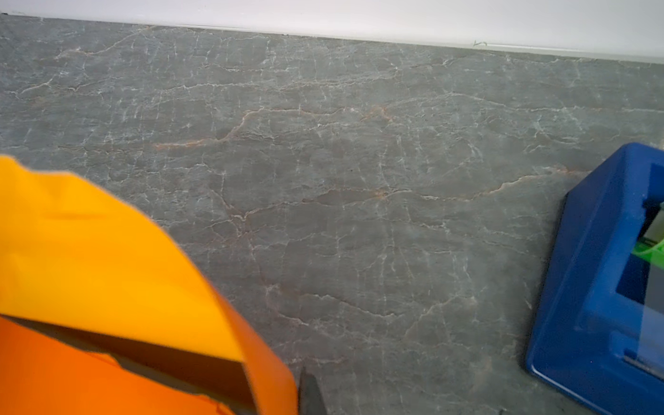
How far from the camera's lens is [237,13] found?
41.9 cm

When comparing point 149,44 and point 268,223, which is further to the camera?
point 149,44

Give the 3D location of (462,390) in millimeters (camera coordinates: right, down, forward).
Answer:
(85, 114, 223)

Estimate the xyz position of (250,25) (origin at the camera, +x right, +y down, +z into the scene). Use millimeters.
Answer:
(-110, -227, 419)

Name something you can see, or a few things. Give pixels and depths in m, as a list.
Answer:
- blue tape dispenser (633, 292): 0.209 m

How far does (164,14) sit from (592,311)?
21.42 inches

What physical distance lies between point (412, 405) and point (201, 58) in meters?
0.407

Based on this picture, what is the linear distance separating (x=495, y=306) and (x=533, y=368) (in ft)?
0.138

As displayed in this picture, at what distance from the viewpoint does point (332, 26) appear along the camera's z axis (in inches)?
16.19

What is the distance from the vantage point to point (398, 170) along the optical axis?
30.9 cm

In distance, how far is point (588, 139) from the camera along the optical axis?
1.079ft

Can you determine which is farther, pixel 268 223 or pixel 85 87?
pixel 85 87

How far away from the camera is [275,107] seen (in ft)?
1.140

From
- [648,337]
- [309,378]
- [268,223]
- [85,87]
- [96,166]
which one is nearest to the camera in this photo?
[309,378]

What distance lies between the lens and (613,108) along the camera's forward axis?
1.143 feet

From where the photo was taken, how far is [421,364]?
0.753 feet

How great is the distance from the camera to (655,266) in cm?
19.8

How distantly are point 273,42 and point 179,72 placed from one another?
123 millimetres
